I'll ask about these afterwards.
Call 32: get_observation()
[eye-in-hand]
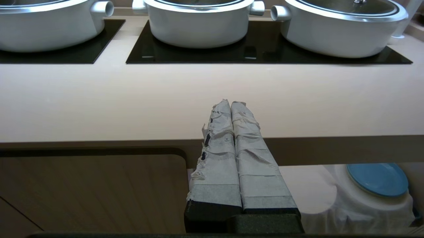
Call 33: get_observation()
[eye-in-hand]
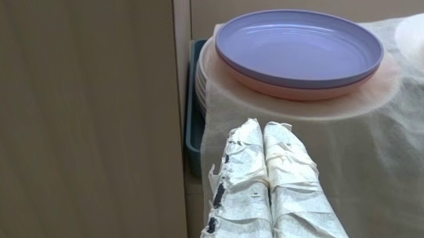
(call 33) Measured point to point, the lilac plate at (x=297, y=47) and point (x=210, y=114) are 0.162 m apart.
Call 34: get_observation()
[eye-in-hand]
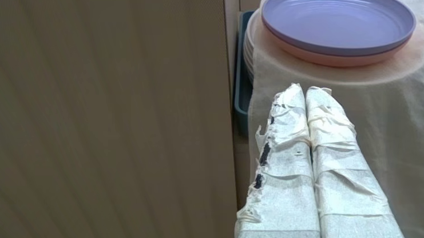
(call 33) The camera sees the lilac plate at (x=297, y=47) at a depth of 0.516 m.
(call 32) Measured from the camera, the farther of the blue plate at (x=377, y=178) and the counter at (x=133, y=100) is the blue plate.
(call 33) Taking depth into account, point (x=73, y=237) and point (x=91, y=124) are 0.168 m apart.
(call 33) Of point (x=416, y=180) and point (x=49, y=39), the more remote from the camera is point (x=416, y=180).
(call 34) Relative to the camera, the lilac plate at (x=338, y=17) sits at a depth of 0.487 m.
